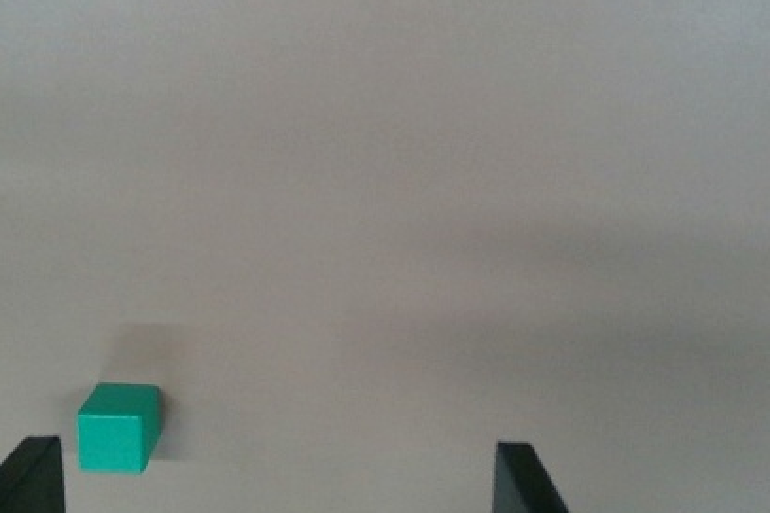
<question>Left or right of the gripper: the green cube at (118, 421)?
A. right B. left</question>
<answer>B</answer>
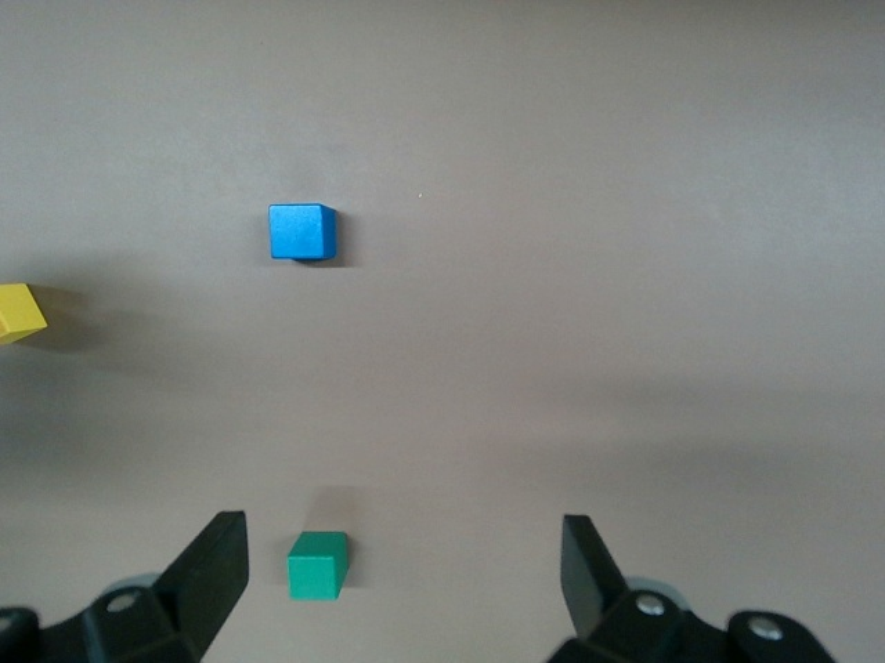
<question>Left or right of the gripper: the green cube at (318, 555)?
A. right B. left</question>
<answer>B</answer>
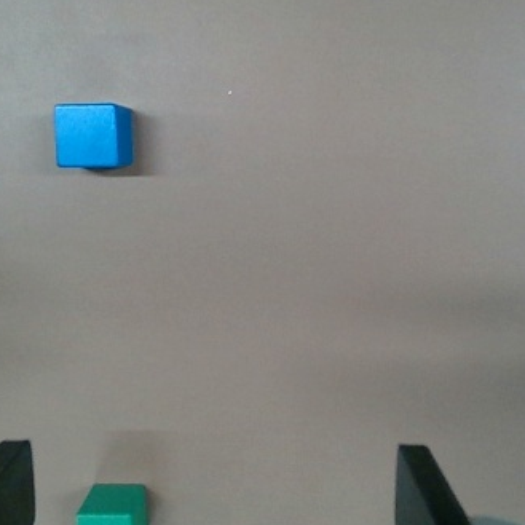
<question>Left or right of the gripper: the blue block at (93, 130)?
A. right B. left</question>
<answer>B</answer>
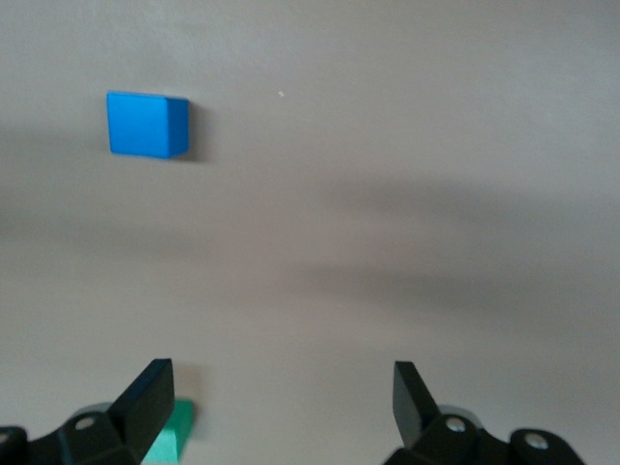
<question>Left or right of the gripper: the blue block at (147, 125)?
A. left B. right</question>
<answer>A</answer>
